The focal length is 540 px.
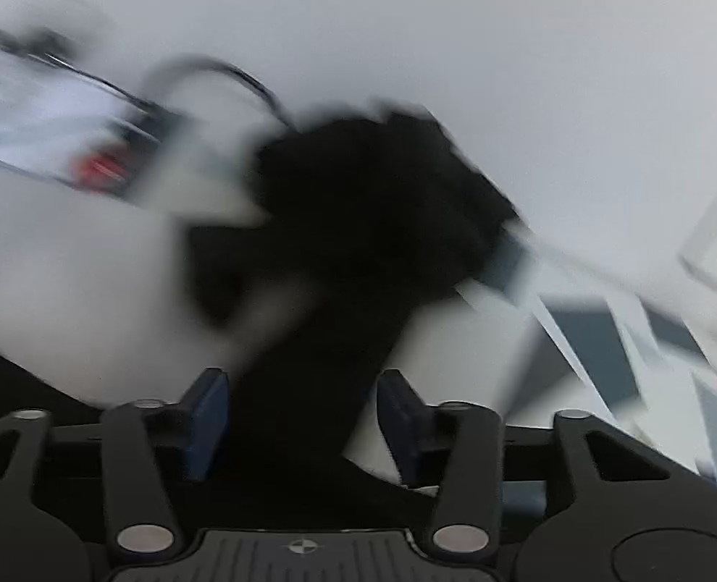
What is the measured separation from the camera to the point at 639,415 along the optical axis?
16.27 inches

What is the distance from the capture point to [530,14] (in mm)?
422

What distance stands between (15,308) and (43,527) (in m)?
0.247

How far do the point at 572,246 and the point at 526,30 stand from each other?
23.6 centimetres

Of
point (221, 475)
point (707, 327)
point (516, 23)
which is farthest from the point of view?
point (707, 327)

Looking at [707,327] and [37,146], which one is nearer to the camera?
[37,146]

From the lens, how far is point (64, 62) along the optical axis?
45.3cm

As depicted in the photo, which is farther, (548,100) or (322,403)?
(548,100)

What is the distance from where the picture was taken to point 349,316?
0.339m

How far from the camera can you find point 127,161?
400 millimetres

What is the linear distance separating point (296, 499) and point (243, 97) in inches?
15.21

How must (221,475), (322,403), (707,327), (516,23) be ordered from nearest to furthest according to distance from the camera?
(221,475) → (322,403) → (516,23) → (707,327)

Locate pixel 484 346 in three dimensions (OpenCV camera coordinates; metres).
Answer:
(0.096, 0.042, 0.399)

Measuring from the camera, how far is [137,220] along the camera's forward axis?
35.5 cm

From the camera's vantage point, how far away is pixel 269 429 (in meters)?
0.260

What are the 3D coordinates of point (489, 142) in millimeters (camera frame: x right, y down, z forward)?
(130, -142, 501)

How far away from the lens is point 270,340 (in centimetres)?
30.8

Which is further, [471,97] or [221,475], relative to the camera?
[471,97]

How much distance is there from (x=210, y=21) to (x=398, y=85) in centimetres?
19.1

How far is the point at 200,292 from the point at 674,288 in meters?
0.539

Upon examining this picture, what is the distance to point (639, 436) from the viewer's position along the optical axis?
39.2 centimetres

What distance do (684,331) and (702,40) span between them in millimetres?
339

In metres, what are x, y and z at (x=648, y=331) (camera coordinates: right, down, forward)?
(0.320, 0.049, 0.531)
